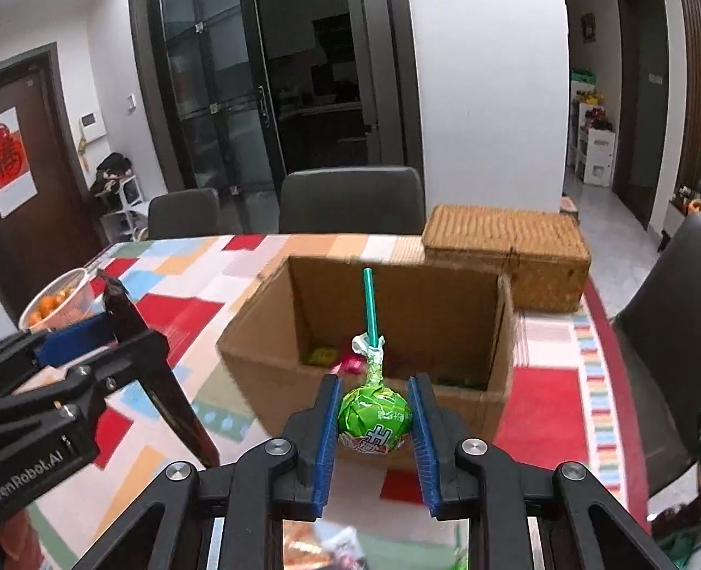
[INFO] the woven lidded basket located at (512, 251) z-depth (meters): 0.416
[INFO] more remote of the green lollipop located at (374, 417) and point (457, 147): point (457, 147)
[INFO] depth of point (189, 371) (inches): 17.9
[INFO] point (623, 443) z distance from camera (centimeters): 24.5
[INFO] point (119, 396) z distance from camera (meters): 0.424
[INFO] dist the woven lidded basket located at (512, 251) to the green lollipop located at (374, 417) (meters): 0.392
